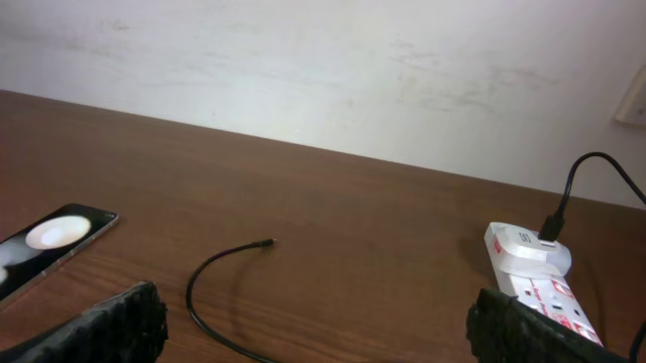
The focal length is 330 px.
Q1. Sweeping across the image from its left edge, which of the phone at 34,251 or the white adapter at 530,260 would the gripper draw level with first?
A1. the phone

Q2. Would cropping away the left half of this picture keep the phone at 34,251 in view?
A2. no

Q3. If the white adapter at 530,260 switched sides relative to the gripper, would it end up on the camera's right?
A3. no

